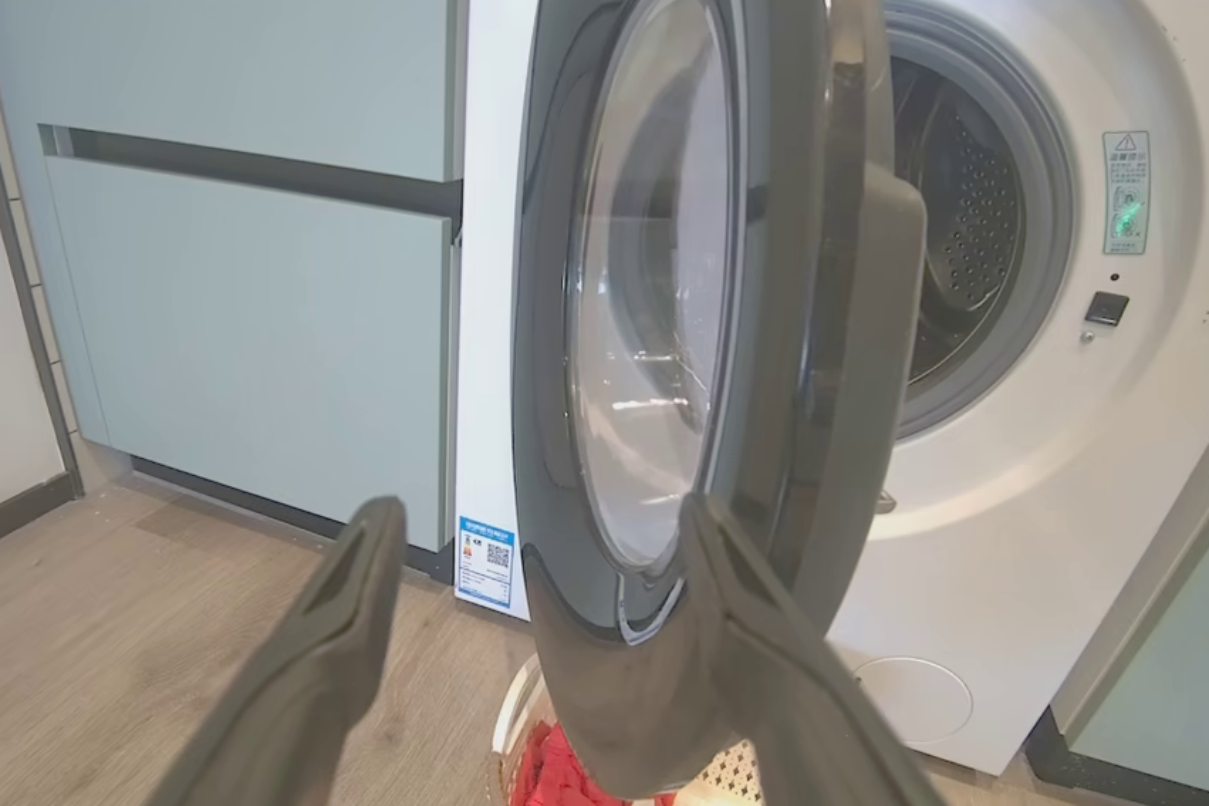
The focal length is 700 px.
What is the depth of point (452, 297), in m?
0.645
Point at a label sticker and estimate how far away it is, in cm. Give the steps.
Position in the image: (1125, 145)
Edges: (1126, 132), (1127, 253)
Size in the image = sqrt((1127 - 1126)**2 + (253 - 132)**2) = 121 px
Actual size ~ 7.8 cm
Distance = focal length * actual size / size in the image = 700 * 7.8 / 121 = 45.1 cm
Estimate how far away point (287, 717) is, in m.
0.072
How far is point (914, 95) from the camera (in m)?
0.461
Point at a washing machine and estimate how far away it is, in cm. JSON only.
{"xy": [1144, 88], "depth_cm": 41.7}
